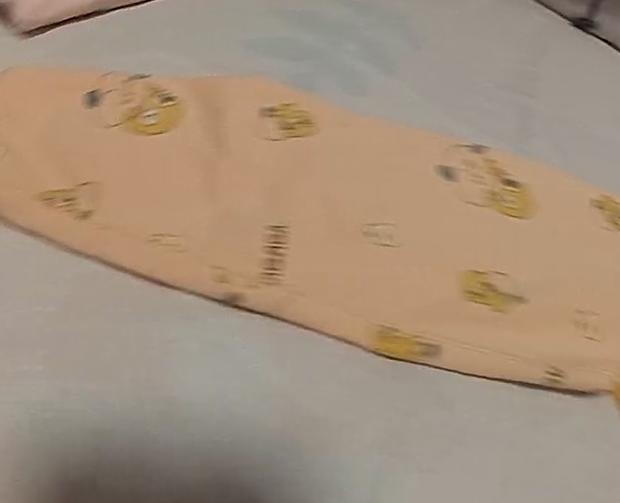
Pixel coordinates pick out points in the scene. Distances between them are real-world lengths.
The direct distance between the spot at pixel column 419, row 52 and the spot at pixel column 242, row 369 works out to 22.8 cm.
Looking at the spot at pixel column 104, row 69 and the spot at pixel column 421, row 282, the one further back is the spot at pixel column 104, row 69.
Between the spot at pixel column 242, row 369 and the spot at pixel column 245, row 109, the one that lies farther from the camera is the spot at pixel column 245, row 109.
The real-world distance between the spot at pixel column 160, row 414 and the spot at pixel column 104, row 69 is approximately 17.1 cm.
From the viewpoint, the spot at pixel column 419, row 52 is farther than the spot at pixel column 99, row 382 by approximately 16.1 cm.
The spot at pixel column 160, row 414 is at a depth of 14.2 cm.
